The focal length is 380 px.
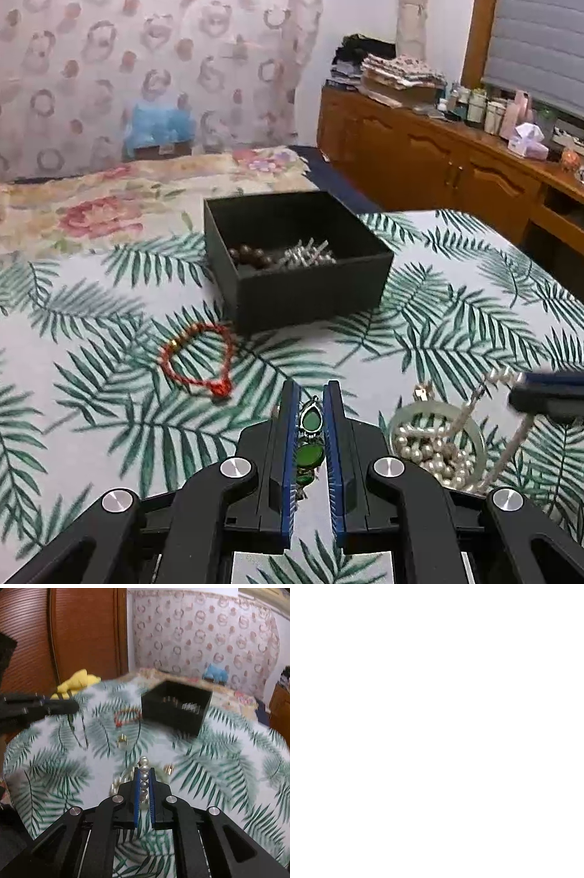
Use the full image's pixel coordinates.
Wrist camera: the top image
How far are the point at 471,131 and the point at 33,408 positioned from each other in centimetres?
178.1

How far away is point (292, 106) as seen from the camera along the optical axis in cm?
209.7

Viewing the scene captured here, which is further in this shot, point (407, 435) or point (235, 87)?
point (235, 87)

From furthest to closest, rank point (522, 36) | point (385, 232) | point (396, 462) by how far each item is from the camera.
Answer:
point (522, 36) > point (385, 232) > point (396, 462)

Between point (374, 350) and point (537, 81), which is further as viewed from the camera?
point (537, 81)

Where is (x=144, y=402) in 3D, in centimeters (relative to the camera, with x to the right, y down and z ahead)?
(-9.6, 7.1, 23.1)

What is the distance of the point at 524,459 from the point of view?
21.2 centimetres

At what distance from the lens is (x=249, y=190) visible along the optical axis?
122.9 cm

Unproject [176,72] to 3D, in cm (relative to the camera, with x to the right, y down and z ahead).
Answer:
(-63.1, -117.2, 175.0)

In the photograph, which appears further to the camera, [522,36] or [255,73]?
[255,73]

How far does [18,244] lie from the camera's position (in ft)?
2.86

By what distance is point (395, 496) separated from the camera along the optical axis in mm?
70

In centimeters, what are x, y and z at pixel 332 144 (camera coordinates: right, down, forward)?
(23.2, -89.1, 219.4)

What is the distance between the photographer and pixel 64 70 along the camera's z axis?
4.750ft

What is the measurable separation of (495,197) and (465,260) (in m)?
1.07

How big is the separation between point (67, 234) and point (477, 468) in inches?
42.46

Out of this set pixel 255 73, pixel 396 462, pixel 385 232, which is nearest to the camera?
pixel 396 462

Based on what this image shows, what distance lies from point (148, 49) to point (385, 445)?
2.15 metres

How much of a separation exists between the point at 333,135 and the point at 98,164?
4.467 ft

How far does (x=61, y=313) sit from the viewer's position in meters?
0.28

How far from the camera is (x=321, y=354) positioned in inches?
11.07

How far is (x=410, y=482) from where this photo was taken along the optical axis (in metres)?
0.07

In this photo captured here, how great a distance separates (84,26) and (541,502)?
2.24m
